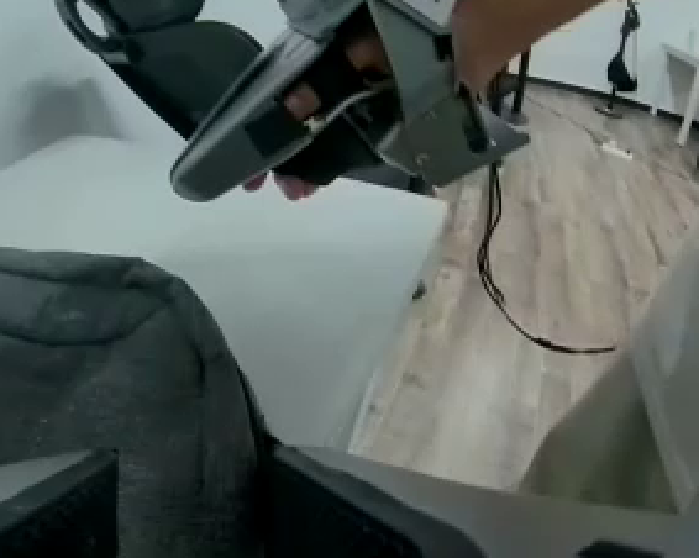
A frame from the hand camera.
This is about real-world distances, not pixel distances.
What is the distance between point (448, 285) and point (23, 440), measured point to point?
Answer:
It's about 132.4 cm.
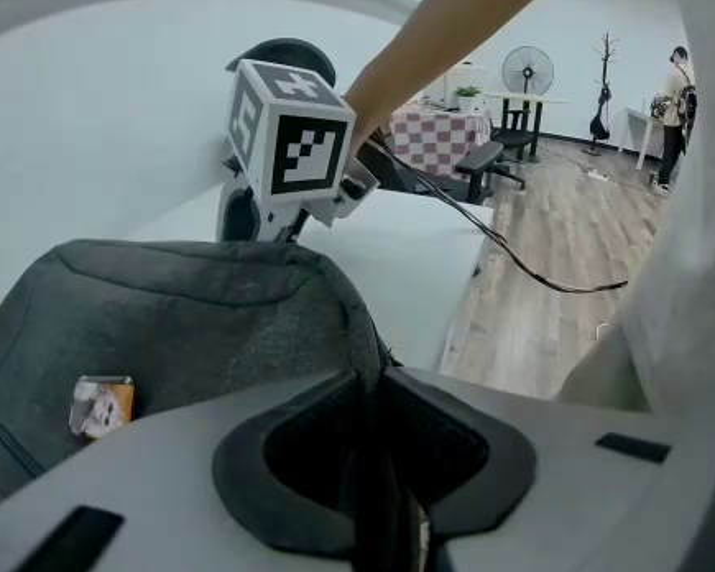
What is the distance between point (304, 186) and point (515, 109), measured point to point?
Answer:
It's about 285.9 cm.
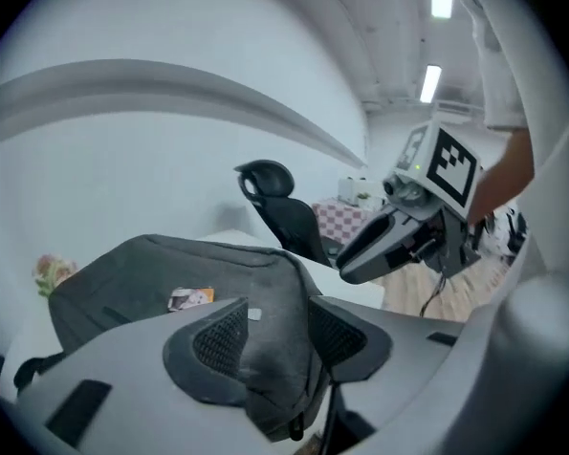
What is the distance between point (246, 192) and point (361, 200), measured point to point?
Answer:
It's about 121.7 cm.
